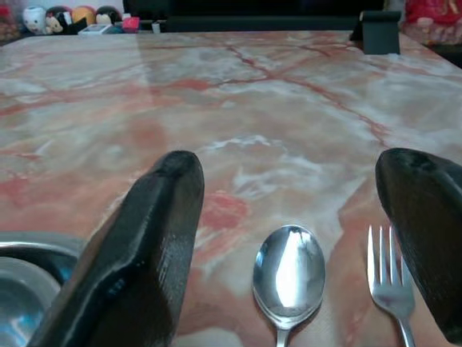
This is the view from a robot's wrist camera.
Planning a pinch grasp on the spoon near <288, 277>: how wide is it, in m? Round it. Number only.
0.04
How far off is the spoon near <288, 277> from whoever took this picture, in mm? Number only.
164
